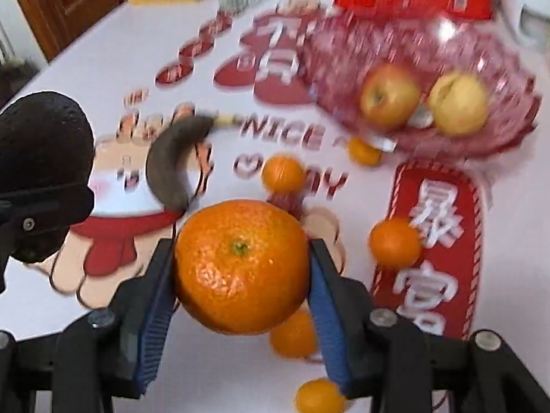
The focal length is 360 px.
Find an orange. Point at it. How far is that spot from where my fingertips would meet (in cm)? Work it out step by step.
Where the fingertips would meet: pixel (243, 253), depth ≈ 12.9 cm
Orange: pixel (240, 254), depth ≈ 10.0 cm
Forward = object depth - fingertip depth = 10.0 - 12.9 = -2.9 cm
Right of the fingertips ≈ -0.1 cm
Down from the fingertips ≈ -0.8 cm
Straight-line distance = √(forward² + right² + down²) = √((-2.9)² + (-0.1)² + (-0.8)²) = 3.0 cm
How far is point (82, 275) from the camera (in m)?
0.313
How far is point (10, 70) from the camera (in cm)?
135.5
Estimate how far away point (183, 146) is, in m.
0.389
